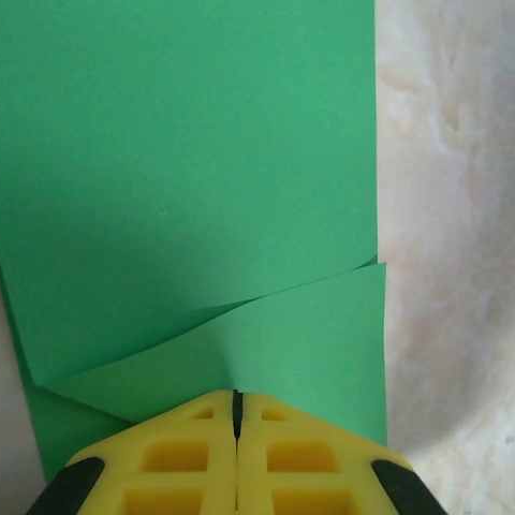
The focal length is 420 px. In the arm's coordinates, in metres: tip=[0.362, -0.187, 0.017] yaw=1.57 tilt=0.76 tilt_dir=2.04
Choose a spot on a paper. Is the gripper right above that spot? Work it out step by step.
Paper: at (173, 152)
Spot straight below the gripper: (228, 409)
Offset right in the picture ≈ -0.014 m
Offset up in the picture ≈ 0.056 m
Picture right, in the arm's axes = (cos(yaw), sin(yaw)) = (cos(1.57), sin(1.57)) = (0.001, 1.000)
Picture up, in the arm's axes = (-sin(yaw), cos(yaw)) = (-1.000, 0.001)
Move = offset right · picture right + offset up · picture up = -0.014 · (0.001, 1.000) + 0.056 · (-1.000, 0.001) = (-0.056, -0.014) m
Target = tip + move = (0.362, -0.187) + (-0.056, -0.014) = (0.306, -0.201) m
Distance to move = √((-0.056)² + (-0.014)²) = 0.058 m
Lined up (within 0.02 m)? 0.058 ≥ 0.02, so no
